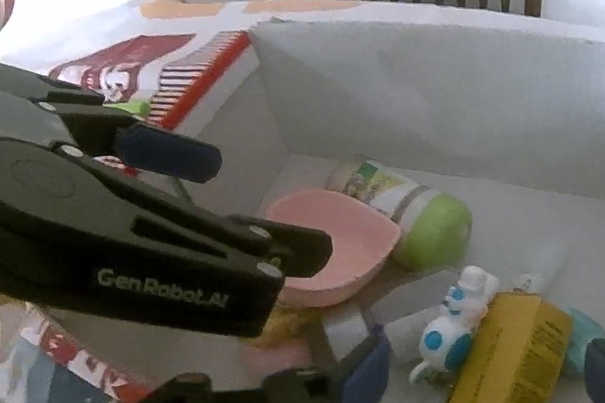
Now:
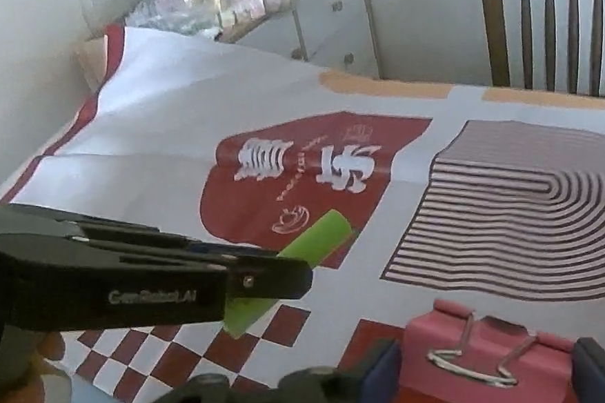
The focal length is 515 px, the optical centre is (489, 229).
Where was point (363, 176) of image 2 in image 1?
[124, 88]
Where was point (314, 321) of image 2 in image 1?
hidden
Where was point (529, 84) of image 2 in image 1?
[395, 0]
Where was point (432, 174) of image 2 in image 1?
[161, 81]
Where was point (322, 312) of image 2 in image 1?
hidden
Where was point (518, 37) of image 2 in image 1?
out of view
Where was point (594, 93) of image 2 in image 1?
[461, 6]
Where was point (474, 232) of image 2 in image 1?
hidden
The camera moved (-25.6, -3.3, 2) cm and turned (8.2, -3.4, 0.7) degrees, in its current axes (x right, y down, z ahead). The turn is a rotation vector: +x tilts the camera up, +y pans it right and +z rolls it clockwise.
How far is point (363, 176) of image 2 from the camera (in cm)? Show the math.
In image 1: (124, 88)
Lens distortion: too large to triangulate
Estimated depth ~ 45.9 cm
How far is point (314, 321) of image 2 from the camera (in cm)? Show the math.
In image 1: hidden, so can't triangulate
Estimated depth ~ 34.8 cm
